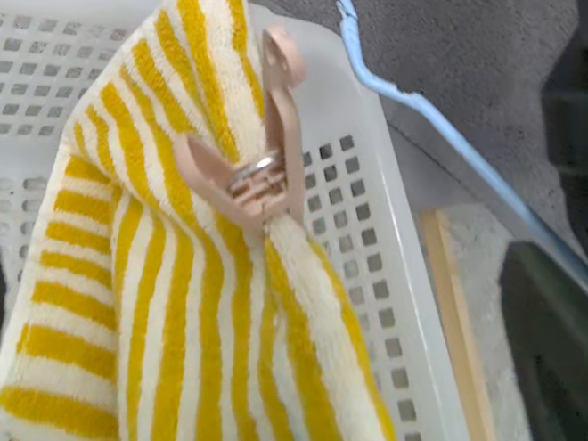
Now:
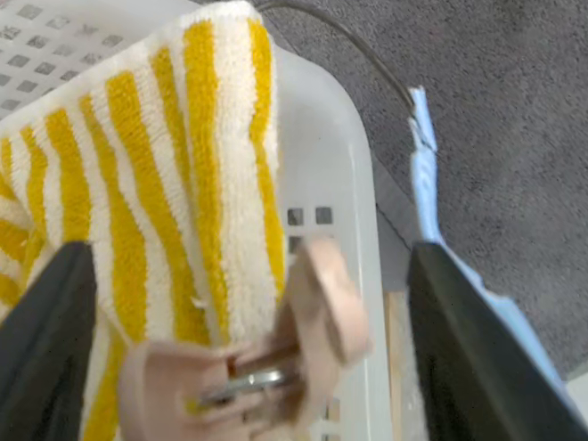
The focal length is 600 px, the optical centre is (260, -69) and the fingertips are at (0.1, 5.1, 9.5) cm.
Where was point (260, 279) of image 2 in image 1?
[254, 128]
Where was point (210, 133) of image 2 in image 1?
[205, 48]
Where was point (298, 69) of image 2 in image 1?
[301, 29]
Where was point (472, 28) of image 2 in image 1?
out of view
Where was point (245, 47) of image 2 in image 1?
out of view
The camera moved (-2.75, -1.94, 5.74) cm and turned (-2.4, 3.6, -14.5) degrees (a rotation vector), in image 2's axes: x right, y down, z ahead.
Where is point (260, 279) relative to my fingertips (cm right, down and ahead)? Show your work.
Match in image 1: (254, 128)
Lens distortion: small
With the camera's turn undone = (254, 128) rotated by (2.4, -3.6, 14.5) degrees = (171, 89)
Disparity in y = 89 - 279 = -190 px
Pixels from centre = 89 - (-69) = 158 px
Depth = (focal length · move down - pixels from centre · move ahead) / disparity = (600 · (-1.94) - 158 · 5.74) / (-190) = (-1164 - 906.92) / (-190) = -2070.92 / (-190) = 10.9 cm
Right of the camera ≈ 0.0 cm
Down from the camera ≈ 5.9 cm
Offset = (right, down, depth) - fingertips = (0.0, 5.9, 10.9) - (0.1, 5.1, 9.5) = (-0.1, 0.8, 1.4) cm
Between the fingers? maybe
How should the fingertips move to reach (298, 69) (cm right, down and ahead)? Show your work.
Match in image 1: (301, 29)
Lens distortion: small
With the camera's turn undone = (301, 29) rotated by (2.4, -3.6, 14.5) degrees = (241, 6)
Disparity in y = 6 - 69 = -63 px
Pixels from centre = 6 - (-69) = 75 px
Depth = (focal length · move down - pixels from centre · move ahead) / disparity = (600 · (-1.94) - 75 · 5.74) / (-63) = (-1164 - 430.5) / (-63) = -1594.5 / (-63) = 25.3 cm
Right of the camera ≈ 1.6 cm
Down from the camera ≈ 5.4 cm
Offset = (right, down, depth) - fingertips = (1.6, 5.4, 25.3) - (0.1, 5.1, 9.5) = (1.5, 0.3, 15.8) cm
Between the fingers? no
